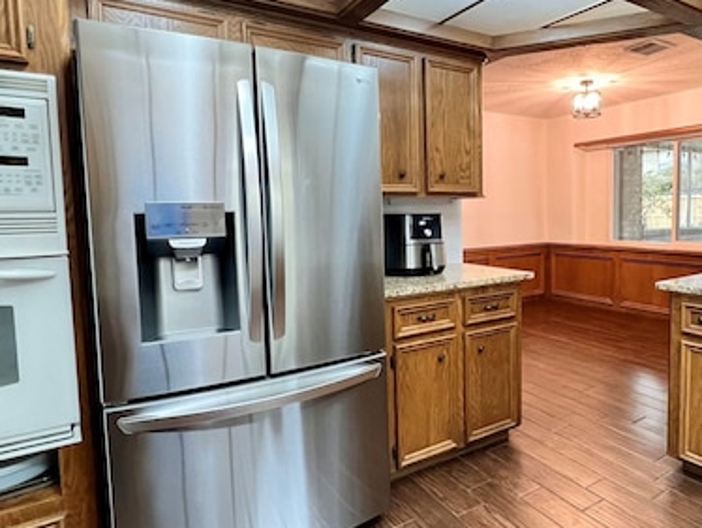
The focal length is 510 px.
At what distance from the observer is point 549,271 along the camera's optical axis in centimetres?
653

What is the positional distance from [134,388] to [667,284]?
2.18 metres

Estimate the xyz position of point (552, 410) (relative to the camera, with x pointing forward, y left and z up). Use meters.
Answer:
(3.11, -1.32, -0.94)

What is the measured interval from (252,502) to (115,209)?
1.06 meters

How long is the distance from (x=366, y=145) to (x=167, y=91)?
2.28ft

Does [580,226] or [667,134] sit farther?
[580,226]

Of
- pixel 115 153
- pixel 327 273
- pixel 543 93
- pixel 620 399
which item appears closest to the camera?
pixel 115 153

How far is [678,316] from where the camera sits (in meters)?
2.20

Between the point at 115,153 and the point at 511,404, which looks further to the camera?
the point at 511,404

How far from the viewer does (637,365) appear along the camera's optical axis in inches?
149

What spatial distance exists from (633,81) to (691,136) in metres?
1.14

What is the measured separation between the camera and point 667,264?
5.03 meters

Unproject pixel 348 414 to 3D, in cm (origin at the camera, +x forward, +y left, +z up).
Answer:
(199, -1, -57)

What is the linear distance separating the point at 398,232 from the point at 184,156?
1.32 meters

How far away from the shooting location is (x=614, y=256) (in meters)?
5.61

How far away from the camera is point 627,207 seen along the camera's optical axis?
5688 millimetres

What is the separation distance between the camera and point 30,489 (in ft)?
5.93

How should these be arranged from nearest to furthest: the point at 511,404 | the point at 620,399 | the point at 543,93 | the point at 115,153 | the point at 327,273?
the point at 115,153 < the point at 327,273 < the point at 511,404 < the point at 620,399 < the point at 543,93

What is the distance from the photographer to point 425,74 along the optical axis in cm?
276

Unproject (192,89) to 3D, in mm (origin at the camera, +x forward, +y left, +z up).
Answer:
(1659, 472, 546)

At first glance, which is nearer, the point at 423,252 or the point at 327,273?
the point at 327,273

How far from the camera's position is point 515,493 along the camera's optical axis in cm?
226

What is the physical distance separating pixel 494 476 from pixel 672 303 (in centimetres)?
121
